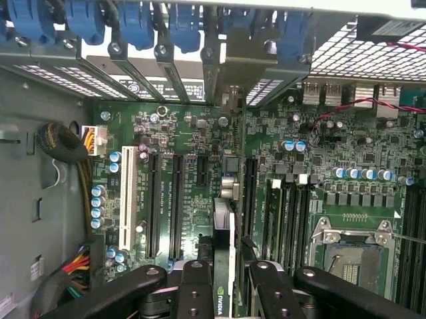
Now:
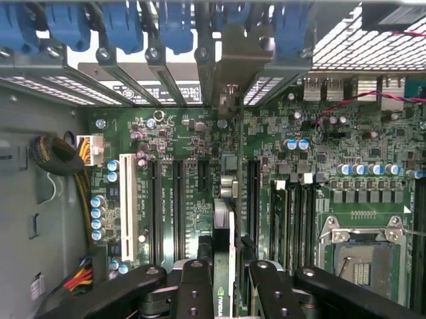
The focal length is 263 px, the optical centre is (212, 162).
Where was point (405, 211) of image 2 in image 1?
[395, 216]
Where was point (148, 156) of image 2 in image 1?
[150, 149]
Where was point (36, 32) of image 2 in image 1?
[54, 24]
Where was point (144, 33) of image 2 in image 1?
[154, 31]
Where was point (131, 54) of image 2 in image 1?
[142, 51]
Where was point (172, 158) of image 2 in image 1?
[173, 153]
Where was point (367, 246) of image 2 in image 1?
[356, 248]
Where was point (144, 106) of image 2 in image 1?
[149, 100]
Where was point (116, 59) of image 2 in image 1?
[126, 54]
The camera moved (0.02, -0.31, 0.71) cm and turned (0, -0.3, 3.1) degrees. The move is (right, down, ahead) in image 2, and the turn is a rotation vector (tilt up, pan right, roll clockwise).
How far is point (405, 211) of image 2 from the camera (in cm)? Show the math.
Match in image 1: (395, 216)
Lens distortion: small
Corrected for the turn = (395, 216) rotated by (0, 0.3, -3.1) degrees = (400, 206)
Shift in x = 400 − 405 = -5 px, too small to triangulate
Depth ≈ 22.2 cm
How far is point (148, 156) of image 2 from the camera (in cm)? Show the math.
Match in image 1: (150, 149)
Lens distortion: small
Corrected for the turn = (150, 149) rotated by (0, 0.3, -3.1) degrees = (151, 152)
Shift in y = 152 − 156 = -4 px, too small to triangulate
Depth ≈ 21.7 cm
